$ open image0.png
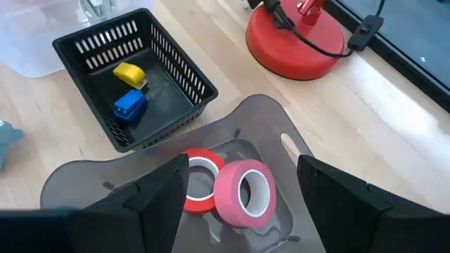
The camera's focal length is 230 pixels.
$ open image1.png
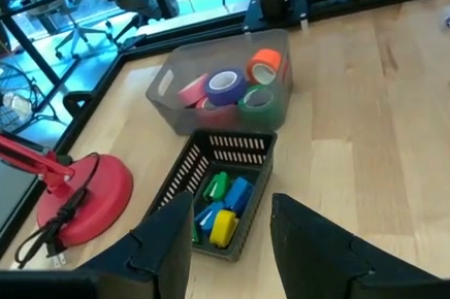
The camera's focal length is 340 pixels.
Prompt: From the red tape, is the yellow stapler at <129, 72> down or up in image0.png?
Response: up

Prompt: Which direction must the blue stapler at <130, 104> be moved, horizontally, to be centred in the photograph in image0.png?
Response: right

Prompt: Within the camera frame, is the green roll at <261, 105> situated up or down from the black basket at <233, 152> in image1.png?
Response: up

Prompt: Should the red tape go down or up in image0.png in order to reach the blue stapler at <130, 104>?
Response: up

